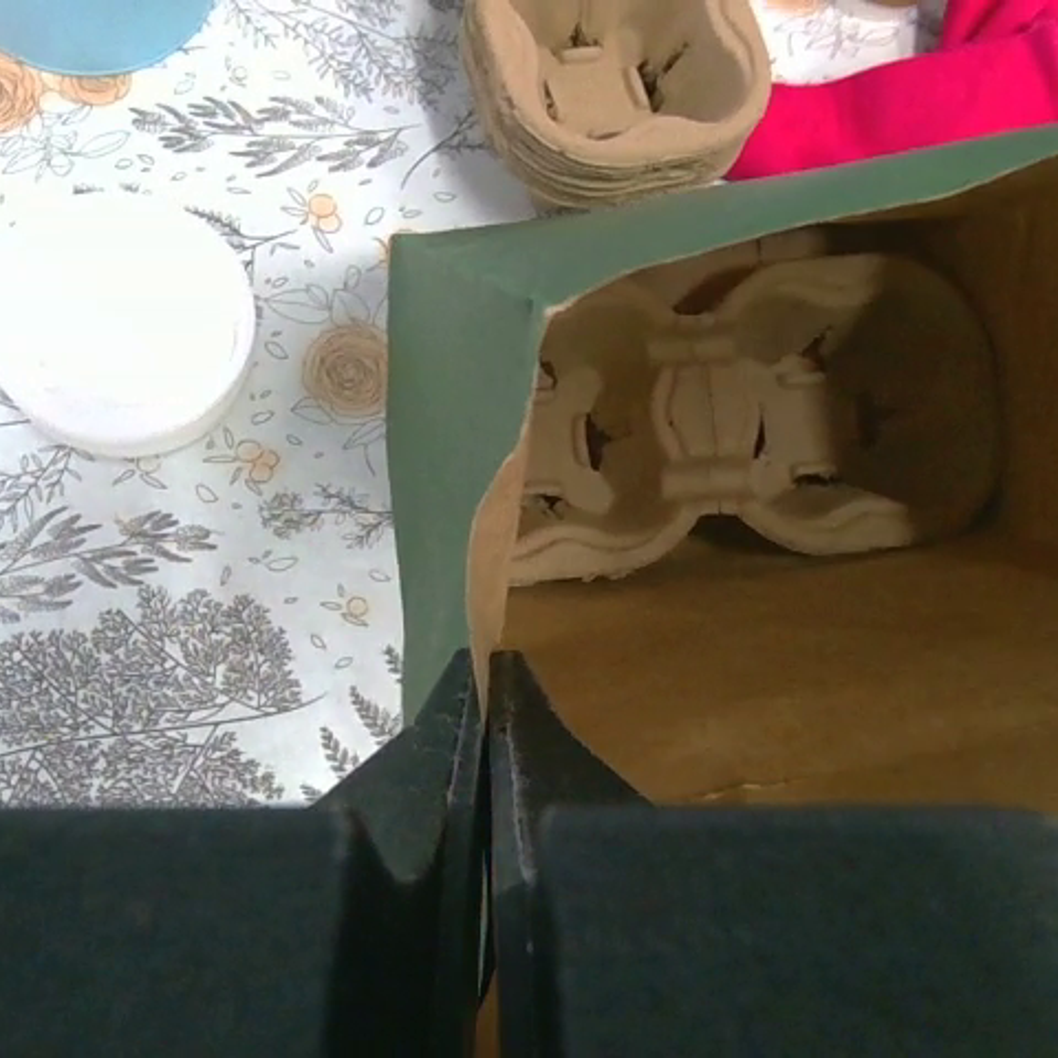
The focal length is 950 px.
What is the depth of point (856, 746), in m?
0.224
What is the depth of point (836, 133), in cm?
41.9
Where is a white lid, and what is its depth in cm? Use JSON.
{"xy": [109, 298], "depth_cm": 33.4}
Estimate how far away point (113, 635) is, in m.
0.340
